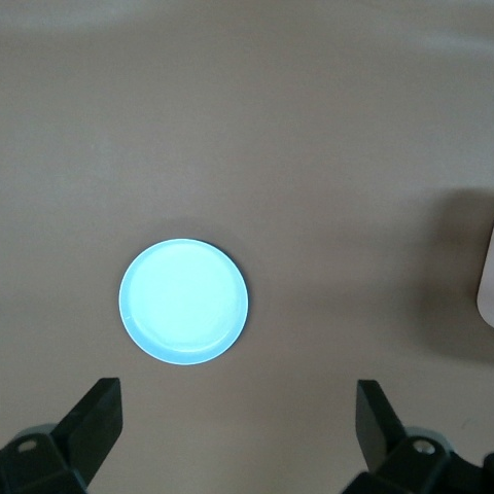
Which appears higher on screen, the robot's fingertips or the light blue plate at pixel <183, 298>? the light blue plate at pixel <183, 298>
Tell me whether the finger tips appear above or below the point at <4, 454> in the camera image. above
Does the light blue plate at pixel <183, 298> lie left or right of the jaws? left
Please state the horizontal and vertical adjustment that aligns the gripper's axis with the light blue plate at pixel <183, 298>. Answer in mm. left: 109 mm, then down: 45 mm
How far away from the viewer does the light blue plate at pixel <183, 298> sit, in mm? 591 mm
